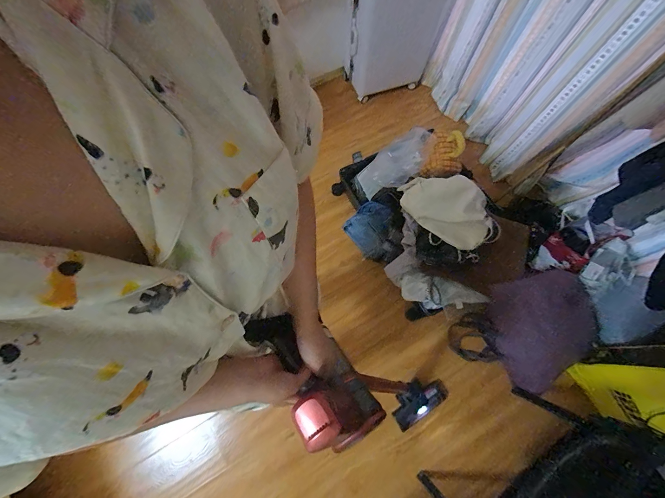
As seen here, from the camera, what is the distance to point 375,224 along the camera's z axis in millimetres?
1354

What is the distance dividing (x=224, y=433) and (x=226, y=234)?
132.1 centimetres

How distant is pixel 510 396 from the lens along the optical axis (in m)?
1.220

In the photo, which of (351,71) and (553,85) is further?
(351,71)

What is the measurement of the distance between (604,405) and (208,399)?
4.725ft

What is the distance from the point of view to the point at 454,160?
1.450 metres

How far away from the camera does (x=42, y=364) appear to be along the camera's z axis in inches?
6.71

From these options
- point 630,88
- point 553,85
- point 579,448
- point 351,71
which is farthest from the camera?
point 351,71

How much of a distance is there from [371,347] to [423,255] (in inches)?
18.65

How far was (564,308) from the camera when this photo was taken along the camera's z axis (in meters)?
1.248

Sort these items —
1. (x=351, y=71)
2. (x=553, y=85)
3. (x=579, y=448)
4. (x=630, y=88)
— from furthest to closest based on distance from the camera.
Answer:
(x=351, y=71) > (x=553, y=85) > (x=579, y=448) > (x=630, y=88)

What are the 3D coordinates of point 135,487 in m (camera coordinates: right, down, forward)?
(-0.697, 0.845, 1.069)

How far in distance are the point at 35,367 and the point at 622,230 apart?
1.683 metres

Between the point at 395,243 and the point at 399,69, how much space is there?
1135 millimetres

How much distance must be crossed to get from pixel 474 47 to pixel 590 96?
32.31 inches

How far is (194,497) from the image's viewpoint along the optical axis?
109.0cm

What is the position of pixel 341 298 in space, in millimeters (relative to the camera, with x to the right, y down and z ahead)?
(41, 239, 1460)

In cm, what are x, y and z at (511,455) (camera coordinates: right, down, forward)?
(67.4, 77.9, 113.9)

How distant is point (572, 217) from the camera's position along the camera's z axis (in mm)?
1365

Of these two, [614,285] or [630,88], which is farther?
[614,285]

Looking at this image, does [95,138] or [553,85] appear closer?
[95,138]

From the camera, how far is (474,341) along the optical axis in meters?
1.307

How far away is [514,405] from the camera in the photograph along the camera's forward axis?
120.4 cm
